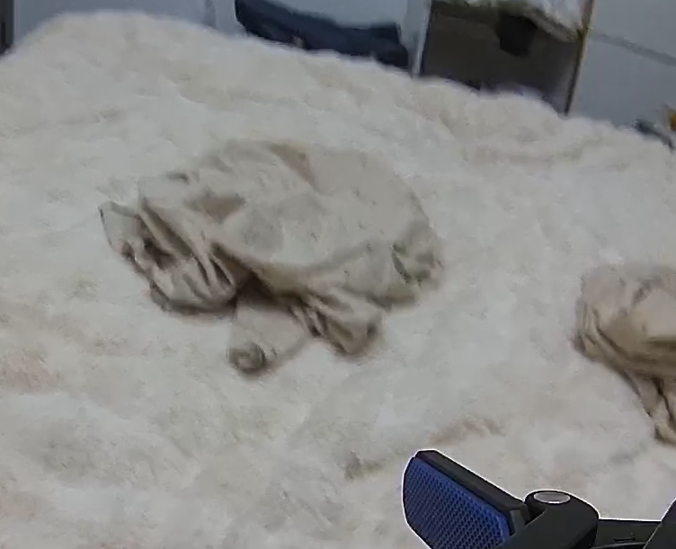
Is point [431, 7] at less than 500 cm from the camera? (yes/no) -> yes
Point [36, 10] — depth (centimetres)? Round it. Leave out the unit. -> 259
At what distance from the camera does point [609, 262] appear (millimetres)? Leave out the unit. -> 898
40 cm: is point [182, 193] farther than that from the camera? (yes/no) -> yes
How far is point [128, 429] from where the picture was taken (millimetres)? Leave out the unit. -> 468
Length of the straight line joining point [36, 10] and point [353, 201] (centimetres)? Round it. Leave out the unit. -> 245
